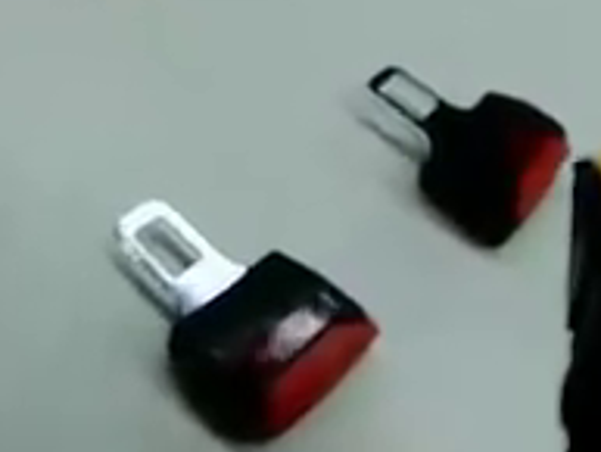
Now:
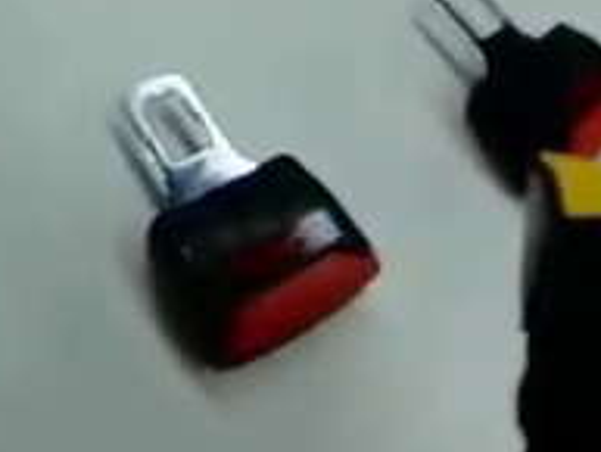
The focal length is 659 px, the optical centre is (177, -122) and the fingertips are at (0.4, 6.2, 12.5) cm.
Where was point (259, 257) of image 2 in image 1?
[273, 342]
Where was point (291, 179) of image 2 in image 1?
[283, 271]
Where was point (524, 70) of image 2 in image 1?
[463, 140]
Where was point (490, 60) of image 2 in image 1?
[432, 137]
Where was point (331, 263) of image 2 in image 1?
[335, 335]
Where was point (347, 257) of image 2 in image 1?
[348, 327]
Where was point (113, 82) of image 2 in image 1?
[101, 216]
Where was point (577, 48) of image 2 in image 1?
[508, 111]
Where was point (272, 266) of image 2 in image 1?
[285, 348]
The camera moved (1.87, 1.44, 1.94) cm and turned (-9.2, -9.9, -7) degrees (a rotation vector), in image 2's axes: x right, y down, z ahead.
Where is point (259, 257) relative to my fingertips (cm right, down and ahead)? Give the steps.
Same point in image 1: (273, 342)
Lens distortion: significant, but it mostly cancels in the depth
With the camera's turn undone = (273, 342) rotated by (9.2, 9.9, 7) degrees = (330, 224)
Shift in x = 330 - 259 = 71 px
Pixels from centre = 330 - 177 = 153 px
Depth = (focal length * move right - pixels from centre * move ahead) / shift = (659 * 1.87 - 153 * 1.94) / 71 = (1232.33 - 296.82) / 71 = 935.51 / 71 = 13.2 cm
Right of the camera ≈ 1.9 cm
Down from the camera ≈ 8.7 cm
From the fingertips = (right, down, depth) - fingertips = (1.9, 8.7, 13.2) - (0.4, 6.2, 12.5) = (1.5, 2.5, 0.7) cm
Would the fingertips close on that exact spot? no
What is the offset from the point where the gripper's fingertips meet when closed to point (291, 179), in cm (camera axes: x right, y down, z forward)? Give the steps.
Same point in image 1: (283, 271)
Lens distortion: significant, but it mostly cancels in the depth
With the camera's turn undone = (283, 271) rotated by (9.2, 9.9, 7) degrees = (349, 166)
Shift in x = 349 - 291 = 58 px
Pixels from centre = 349 - 177 = 172 px
Depth = (focal length * move right - pixels from centre * move ahead) / shift = (659 * 1.87 - 172 * 1.94) / 58 = (1232.33 - 333.68) / 58 = 898.65 / 58 = 15.5 cm
Right of the camera ≈ 2.9 cm
Down from the camera ≈ 7.8 cm
From the fingertips = (right, down, depth) - fingertips = (2.9, 7.8, 15.5) - (0.4, 6.2, 12.5) = (2.5, 1.6, 3.0) cm
Would the fingertips close on that exact spot? no
